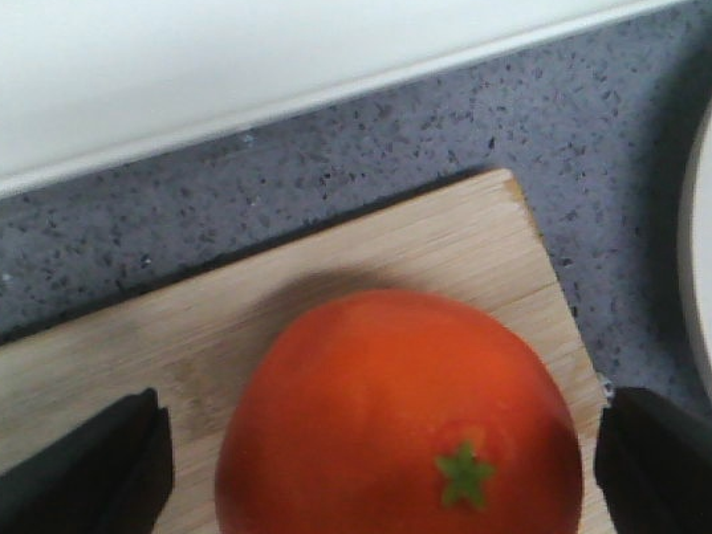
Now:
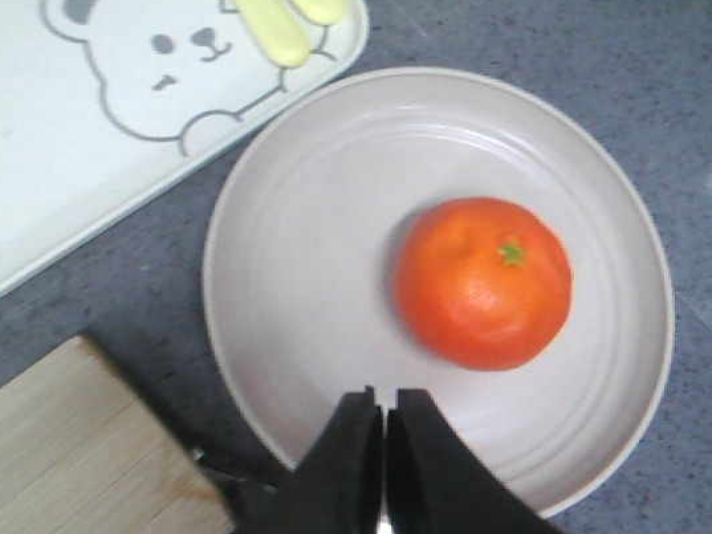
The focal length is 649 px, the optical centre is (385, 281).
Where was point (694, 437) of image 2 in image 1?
out of view
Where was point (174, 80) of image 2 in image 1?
out of view
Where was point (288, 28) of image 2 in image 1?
out of view
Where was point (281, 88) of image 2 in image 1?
out of view
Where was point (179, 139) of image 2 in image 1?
out of view
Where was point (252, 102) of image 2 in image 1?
out of view
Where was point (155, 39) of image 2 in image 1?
out of view
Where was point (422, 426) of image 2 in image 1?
on the gripper
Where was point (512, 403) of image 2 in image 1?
out of view
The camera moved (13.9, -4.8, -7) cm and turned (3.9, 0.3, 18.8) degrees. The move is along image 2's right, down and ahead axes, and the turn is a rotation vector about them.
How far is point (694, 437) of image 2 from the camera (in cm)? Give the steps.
Same point in image 1: out of view, so can't triangulate
Estimated depth ≈ 29.7 cm
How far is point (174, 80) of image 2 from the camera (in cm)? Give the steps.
Same point in image 1: out of view, so can't triangulate
Estimated depth ≈ 29.0 cm
